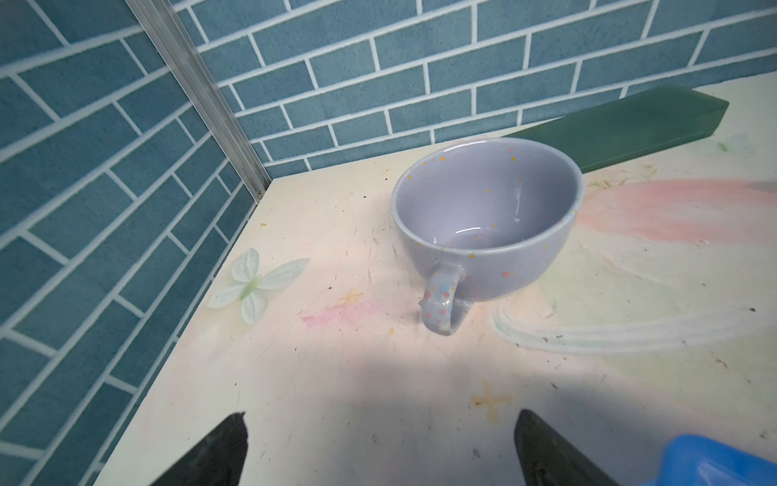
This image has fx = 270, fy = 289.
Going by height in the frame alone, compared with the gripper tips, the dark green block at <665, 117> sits higher.
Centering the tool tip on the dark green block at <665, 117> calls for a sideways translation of 28 centimeters to the right.
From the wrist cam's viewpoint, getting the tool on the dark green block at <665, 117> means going up.
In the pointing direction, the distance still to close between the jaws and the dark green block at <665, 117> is 23 centimeters.
